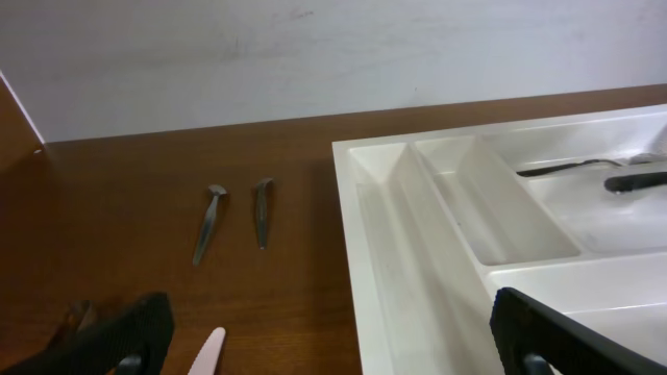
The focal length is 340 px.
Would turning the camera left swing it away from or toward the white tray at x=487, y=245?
away from

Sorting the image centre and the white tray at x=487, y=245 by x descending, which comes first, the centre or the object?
the object

